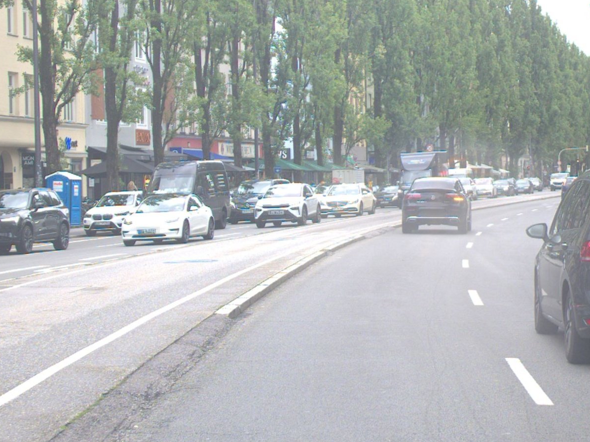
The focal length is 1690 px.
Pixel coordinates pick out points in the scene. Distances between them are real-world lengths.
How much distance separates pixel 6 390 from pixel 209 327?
193 inches

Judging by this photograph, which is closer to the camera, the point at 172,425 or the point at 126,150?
the point at 172,425

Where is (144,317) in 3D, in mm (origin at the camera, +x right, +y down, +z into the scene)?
(-1561, 999, 17596)

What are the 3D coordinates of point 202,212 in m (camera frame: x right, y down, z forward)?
(-2.65, -0.25, 48.94)

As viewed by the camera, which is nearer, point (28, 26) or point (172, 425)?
point (172, 425)

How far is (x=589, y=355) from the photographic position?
44.0ft

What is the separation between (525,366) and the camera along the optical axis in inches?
545

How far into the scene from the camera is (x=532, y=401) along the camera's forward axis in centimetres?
1175

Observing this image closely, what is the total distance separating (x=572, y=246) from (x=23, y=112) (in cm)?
6651

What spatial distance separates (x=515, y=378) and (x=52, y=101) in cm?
5664

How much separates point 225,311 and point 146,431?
8.00 m

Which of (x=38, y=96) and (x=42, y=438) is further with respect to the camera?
(x=38, y=96)

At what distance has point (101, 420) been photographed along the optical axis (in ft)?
33.9

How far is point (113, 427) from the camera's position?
10032 millimetres

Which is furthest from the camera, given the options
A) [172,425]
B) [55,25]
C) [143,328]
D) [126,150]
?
[126,150]

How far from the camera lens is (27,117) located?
78.2m

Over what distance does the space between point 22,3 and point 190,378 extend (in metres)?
60.2

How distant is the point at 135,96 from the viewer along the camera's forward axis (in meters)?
78.7

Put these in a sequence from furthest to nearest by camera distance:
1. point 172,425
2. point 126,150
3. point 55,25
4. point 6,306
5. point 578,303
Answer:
point 126,150 > point 55,25 > point 6,306 > point 578,303 > point 172,425

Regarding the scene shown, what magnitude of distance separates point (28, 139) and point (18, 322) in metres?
62.3

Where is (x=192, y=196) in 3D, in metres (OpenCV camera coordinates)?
(-3.07, -0.72, 50.62)

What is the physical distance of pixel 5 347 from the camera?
14640mm

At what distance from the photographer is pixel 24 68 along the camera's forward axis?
78178 millimetres
